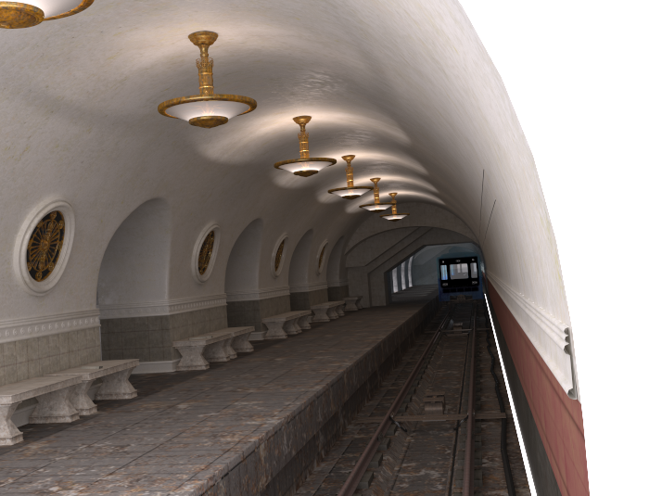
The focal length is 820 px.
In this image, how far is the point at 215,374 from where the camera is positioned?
13301mm

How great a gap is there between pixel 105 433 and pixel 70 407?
1.19 m

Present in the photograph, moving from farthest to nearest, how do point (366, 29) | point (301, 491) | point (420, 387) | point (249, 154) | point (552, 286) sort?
point (420, 387)
point (249, 154)
point (301, 491)
point (366, 29)
point (552, 286)

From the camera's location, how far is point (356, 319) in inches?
1020

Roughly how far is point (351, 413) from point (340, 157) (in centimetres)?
613

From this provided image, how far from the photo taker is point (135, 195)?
38.8 ft

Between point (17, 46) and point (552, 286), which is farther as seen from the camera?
point (17, 46)

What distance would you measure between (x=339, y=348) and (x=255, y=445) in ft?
29.1

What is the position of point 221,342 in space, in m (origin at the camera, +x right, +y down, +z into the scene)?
(-2.05, 1.77, 15.34)

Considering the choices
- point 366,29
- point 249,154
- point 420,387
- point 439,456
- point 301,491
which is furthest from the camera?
point 420,387

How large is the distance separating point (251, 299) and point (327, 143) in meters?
5.65

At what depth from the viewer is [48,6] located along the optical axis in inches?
185

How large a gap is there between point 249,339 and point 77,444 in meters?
12.1

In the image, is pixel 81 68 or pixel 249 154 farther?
pixel 249 154

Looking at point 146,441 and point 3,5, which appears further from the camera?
point 146,441

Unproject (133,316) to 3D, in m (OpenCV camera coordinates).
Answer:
(-3.43, 1.19, 14.22)

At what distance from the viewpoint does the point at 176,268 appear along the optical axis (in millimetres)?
14490

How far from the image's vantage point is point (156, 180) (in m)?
12.2

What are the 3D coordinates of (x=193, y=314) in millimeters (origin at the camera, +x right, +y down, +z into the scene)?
(-2577, 1249, 15337)

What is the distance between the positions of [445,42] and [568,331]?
1722 mm

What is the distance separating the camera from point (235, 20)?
785 centimetres

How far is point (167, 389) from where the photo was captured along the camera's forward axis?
38.4 feet

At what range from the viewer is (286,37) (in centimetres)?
824
